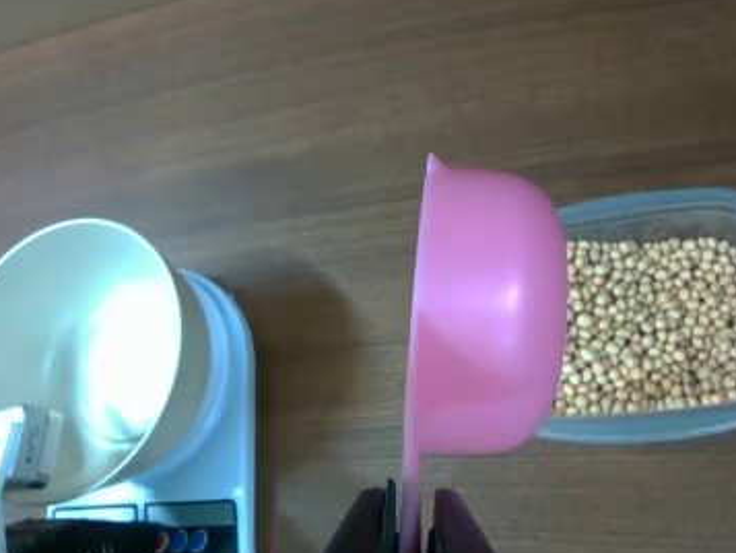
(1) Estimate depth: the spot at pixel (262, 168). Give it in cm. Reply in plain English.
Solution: The z-distance from the camera to the spot at pixel (262, 168) is 51.4 centimetres.
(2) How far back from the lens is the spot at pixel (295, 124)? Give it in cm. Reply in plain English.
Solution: The spot at pixel (295, 124) lies at roughly 51.5 centimetres from the camera.
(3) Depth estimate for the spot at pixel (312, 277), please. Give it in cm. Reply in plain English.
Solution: The estimated depth of the spot at pixel (312, 277) from the camera is 47.2 centimetres.
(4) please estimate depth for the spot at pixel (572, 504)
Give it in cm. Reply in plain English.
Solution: The z-distance from the camera to the spot at pixel (572, 504) is 37.1 centimetres.
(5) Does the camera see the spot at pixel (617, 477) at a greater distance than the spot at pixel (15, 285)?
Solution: No.
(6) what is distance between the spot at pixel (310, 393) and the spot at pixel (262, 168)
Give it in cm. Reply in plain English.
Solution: As the crow flies, the spot at pixel (310, 393) to the spot at pixel (262, 168) is 17.8 centimetres.
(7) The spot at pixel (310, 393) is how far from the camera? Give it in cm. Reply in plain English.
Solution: The depth of the spot at pixel (310, 393) is 44.7 centimetres.
